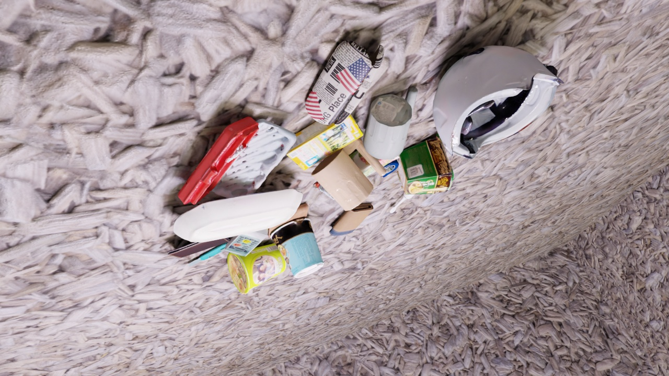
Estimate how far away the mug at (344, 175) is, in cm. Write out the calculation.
Endpoints: (333, 198), (378, 159)
Actual span ≈ 12.1 cm
Span in the image = √((378 − 333)² + (198 − 159)²) = 60 px
Focal length ≈ 480 px
Distance = focal length × actual span ÷ span in the image = 480 × 12.1 ÷ 60 = 96.8 cm
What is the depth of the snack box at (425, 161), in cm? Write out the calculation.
Endpoints: (432, 135), (431, 193)
Actual span ≈ 13.7 cm
Span in the image = √((432 − 431)² + (193 − 135)²) = 58 px
Distance = focal length × actual span ÷ span in the image = 480 × 13.7 ÷ 58 = 113.4 cm
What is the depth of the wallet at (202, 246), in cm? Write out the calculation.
Endpoints: (171, 255), (224, 238)
Actual span ≈ 12.5 cm
Span in the image = √((224 − 171)² + (255 − 238)²) = 56 px
Distance = focal length × actual span ÷ span in the image = 480 × 12.5 ÷ 56 = 107.1 cm
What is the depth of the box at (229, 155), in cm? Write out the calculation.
Endpoints: (260, 120), (194, 204)
Actual span ≈ 18.9 cm
Span in the image = √((260 − 194)² + (204 − 120)²) = 107 px
Distance = focal length × actual span ÷ span in the image = 480 × 18.9 ÷ 107 = 84.8 cm
